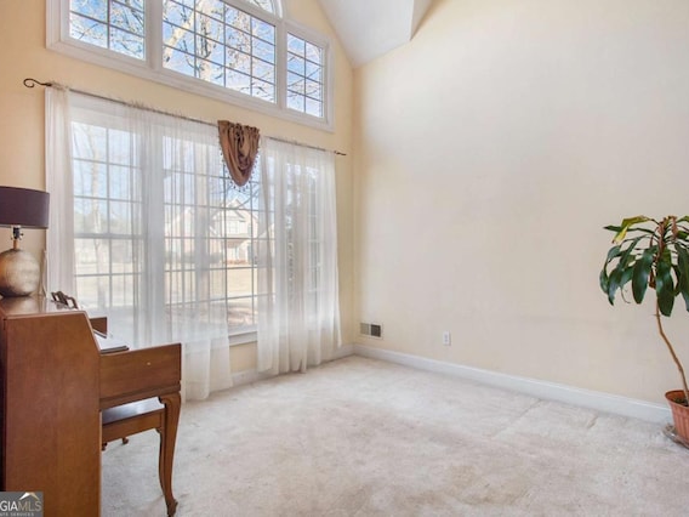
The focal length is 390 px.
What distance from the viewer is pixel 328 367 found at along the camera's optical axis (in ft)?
13.9

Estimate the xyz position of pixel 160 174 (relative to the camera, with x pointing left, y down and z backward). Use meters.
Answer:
(1.45, -0.67, -3.13)

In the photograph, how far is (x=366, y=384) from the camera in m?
3.68

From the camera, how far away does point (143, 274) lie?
3.05 metres

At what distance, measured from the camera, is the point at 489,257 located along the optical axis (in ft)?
11.9

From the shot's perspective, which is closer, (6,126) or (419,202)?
(6,126)

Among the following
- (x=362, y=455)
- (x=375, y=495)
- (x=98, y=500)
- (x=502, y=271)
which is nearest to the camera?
(x=98, y=500)

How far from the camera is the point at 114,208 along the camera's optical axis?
2.91 meters

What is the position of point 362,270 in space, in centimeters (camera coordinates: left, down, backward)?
(-22, 14, -475)

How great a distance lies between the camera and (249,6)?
378 cm

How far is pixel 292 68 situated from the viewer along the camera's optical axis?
420 centimetres

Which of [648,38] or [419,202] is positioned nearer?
[648,38]

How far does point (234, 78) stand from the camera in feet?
12.2

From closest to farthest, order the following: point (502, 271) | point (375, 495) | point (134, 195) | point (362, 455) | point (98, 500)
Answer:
point (98, 500)
point (375, 495)
point (362, 455)
point (134, 195)
point (502, 271)

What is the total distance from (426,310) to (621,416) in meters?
1.86

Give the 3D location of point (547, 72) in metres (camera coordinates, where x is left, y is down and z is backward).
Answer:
(-1.73, -1.58, -3.27)

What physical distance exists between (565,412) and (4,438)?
3409 mm

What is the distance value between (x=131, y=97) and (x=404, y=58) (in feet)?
9.10

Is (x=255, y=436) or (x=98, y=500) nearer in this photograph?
(x=98, y=500)

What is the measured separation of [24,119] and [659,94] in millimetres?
4363

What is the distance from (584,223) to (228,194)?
3.04m

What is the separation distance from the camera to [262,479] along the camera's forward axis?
2155 millimetres

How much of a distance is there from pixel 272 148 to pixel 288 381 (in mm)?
2279
